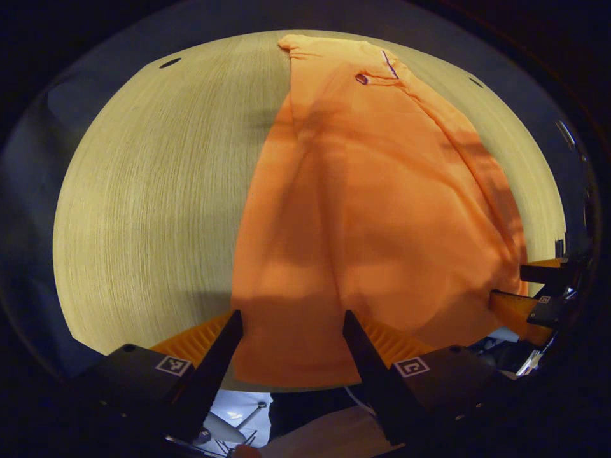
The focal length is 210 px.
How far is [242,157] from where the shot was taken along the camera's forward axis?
0.535 ft

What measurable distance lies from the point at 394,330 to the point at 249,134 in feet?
0.713

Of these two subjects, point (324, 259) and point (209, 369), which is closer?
point (209, 369)

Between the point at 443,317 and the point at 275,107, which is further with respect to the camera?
the point at 275,107

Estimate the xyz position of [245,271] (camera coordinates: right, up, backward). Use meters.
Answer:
(-0.045, -0.036, -0.146)

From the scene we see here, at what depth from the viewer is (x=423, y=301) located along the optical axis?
0.482 ft

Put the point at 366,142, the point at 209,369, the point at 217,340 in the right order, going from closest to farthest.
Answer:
the point at 209,369
the point at 217,340
the point at 366,142

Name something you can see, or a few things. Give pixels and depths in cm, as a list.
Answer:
- wooden table [153, 203]: 15.2 cm
- orange shirt [382, 210]: 15.5 cm

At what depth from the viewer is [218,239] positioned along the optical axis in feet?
0.492

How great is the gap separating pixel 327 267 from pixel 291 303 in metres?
0.041

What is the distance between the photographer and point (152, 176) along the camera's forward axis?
156 millimetres

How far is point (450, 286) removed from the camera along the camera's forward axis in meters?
0.151

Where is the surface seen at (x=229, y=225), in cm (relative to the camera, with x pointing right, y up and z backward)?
(-6.0, 0.3, -15.3)

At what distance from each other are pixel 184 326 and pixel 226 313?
0.053 metres

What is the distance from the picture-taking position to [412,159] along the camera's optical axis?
0.536 ft

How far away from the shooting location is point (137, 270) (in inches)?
5.48

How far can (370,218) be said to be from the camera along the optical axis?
0.507 ft

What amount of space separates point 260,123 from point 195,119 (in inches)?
3.12
